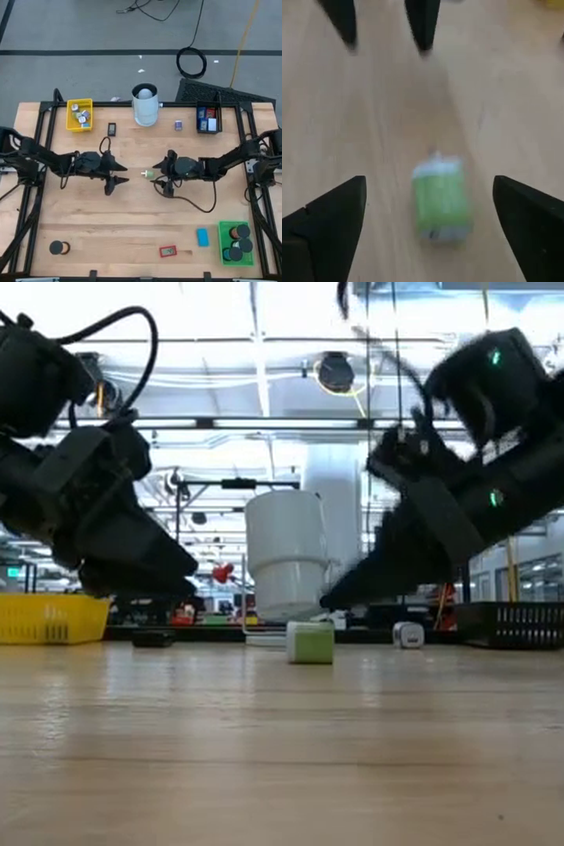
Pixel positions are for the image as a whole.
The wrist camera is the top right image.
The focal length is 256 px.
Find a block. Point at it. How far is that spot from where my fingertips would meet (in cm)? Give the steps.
Where the fingertips would meet: pixel (428, 186), depth ≈ 10.9 cm
Block: pixel (442, 203), depth ≈ 13.0 cm
Forward = object depth − fingertip depth = 13.0 − 10.9 = 2.1 cm
Right of the fingertips ≈ 0.9 cm
Down from the fingertips ≈ 1.2 cm
Distance = √(forward² + right² + down²) = √(2.1² + 0.9² + 1.2²) = 2.6 cm
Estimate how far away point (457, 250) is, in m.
0.142
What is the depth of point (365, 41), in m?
0.290
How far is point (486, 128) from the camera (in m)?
0.202
